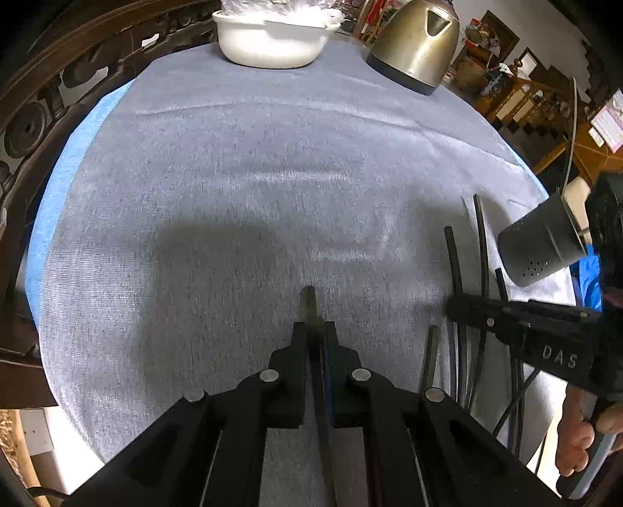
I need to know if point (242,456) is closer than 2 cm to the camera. No.
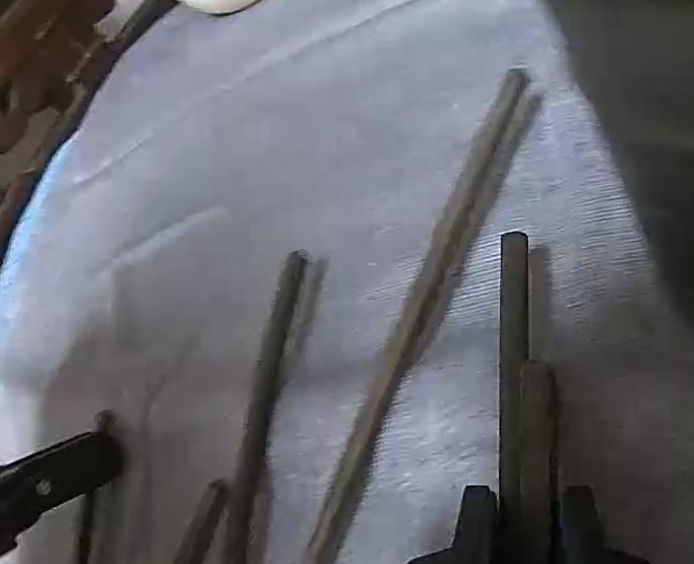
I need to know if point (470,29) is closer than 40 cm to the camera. Yes.
